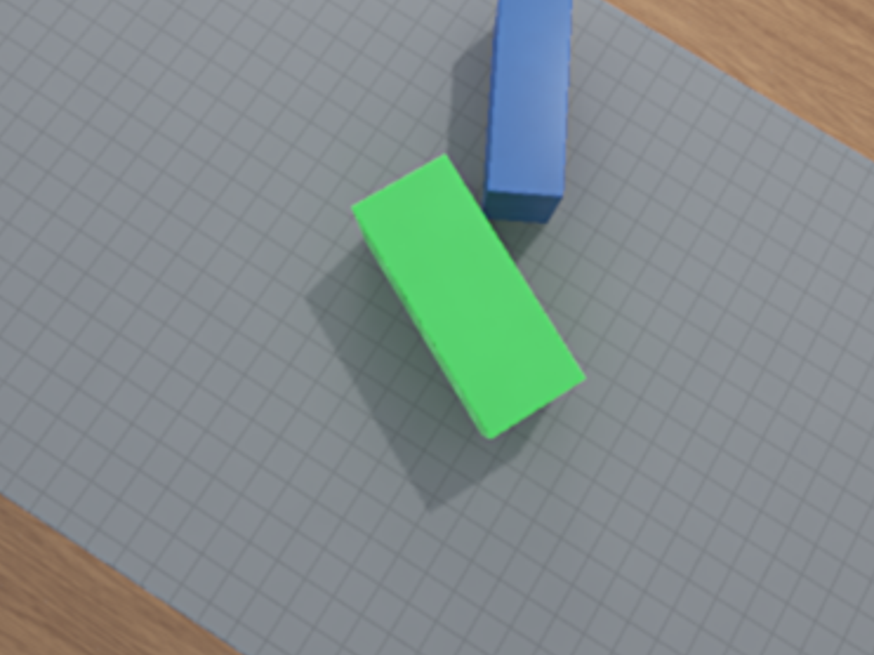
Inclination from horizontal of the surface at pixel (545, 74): 0°
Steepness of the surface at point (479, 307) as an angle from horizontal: 0°
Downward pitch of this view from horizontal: 84°
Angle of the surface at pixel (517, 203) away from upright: 1°
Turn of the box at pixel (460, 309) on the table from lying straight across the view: 59°
